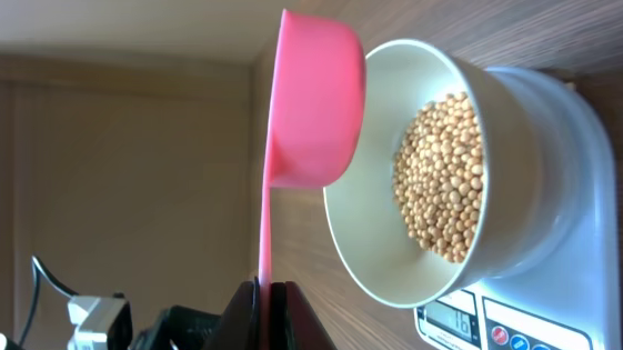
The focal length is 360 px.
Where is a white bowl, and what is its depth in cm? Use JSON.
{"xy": [401, 272], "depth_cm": 25.8}
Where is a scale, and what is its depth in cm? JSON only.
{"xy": [534, 317], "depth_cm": 21.6}
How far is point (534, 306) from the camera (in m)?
0.21
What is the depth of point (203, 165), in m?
0.99
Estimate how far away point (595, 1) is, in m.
0.21
